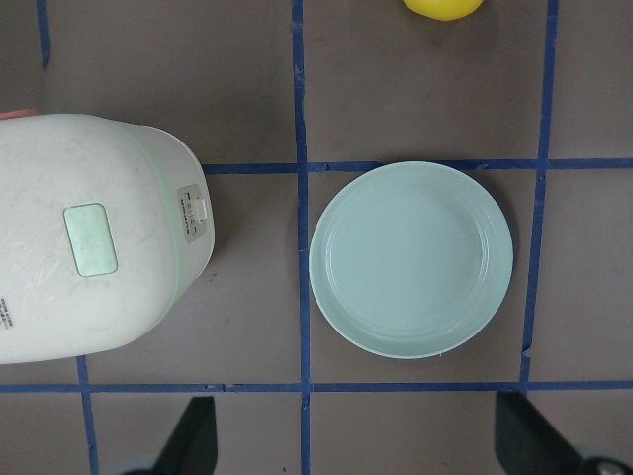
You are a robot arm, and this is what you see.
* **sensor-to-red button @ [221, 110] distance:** no red button in view
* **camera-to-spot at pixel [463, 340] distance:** 466 millimeters
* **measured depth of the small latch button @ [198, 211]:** 386 millimeters
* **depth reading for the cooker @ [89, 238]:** 286 millimeters
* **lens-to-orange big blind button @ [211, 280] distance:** not in frame
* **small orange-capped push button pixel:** no small orange-capped push button in view
